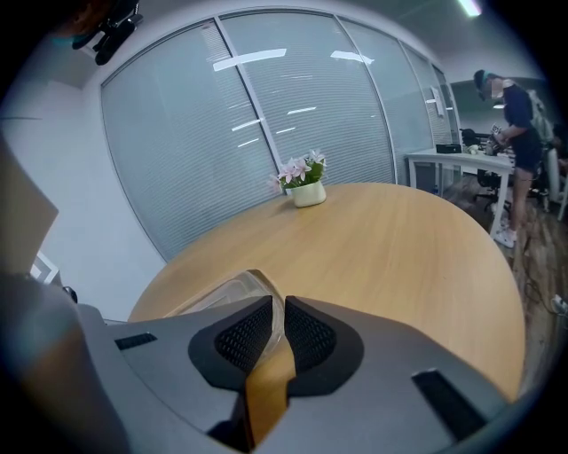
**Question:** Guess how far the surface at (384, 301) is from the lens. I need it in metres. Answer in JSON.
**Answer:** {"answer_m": 0.120}

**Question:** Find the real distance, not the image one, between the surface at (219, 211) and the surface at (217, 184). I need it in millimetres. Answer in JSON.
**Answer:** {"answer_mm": 171}

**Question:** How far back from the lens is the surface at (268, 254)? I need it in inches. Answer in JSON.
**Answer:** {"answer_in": 11.4}

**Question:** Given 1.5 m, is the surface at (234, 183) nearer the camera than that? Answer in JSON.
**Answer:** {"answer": true}

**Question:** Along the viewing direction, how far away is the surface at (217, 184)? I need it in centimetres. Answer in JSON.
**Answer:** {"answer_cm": 76.6}

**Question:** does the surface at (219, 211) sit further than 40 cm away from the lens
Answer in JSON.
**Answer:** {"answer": true}

